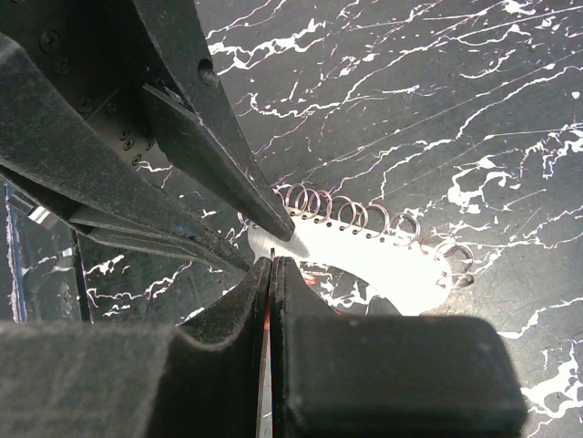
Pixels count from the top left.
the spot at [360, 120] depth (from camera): 28.0 centimetres.
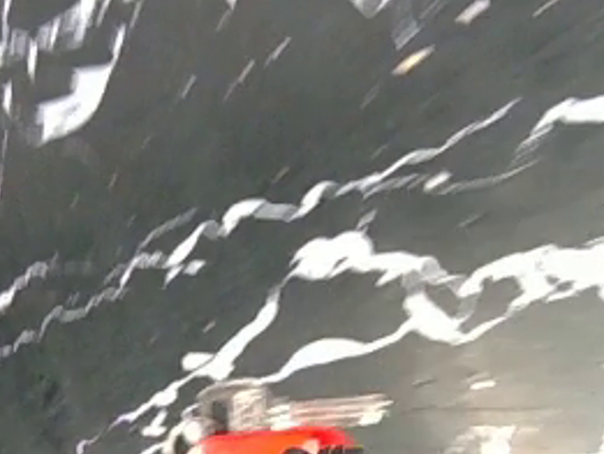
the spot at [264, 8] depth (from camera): 28.5 centimetres.
